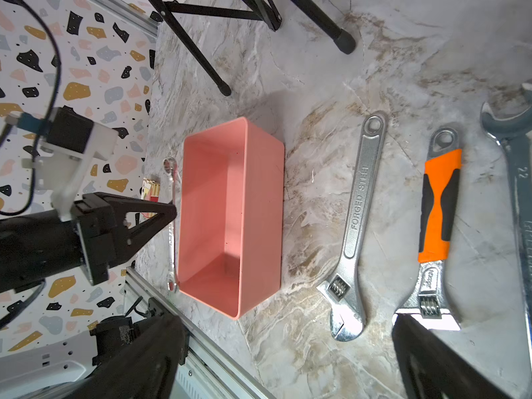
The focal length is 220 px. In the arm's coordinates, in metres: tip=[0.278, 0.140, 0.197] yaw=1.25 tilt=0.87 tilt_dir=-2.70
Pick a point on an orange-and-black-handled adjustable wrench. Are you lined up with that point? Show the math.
Orange-and-black-handled adjustable wrench: at (438, 207)
Going straight down, the gripper lands at: (400, 268)
Gap right in the image ≈ 0.039 m
Gap up in the image ≈ 0.057 m
Image right, in the arm's axes = (cos(yaw), sin(yaw)) = (cos(1.25), sin(1.25)) = (0.315, 0.949)
Image up, in the arm's axes = (-sin(yaw), cos(yaw)) = (-0.949, 0.315)
Move = gap right × image right + gap up × image up = 0.039 × (0.315, 0.949) + 0.057 × (-0.949, 0.315) = (-0.042, 0.055) m
Goal = tip + move = (0.278, 0.140) + (-0.042, 0.055) = (0.236, 0.195) m
Distance to move = √((-0.042)² + 0.055²) = 0.069 m
Lined up (within 0.02 m)? 0.069 ≥ 0.02, so no
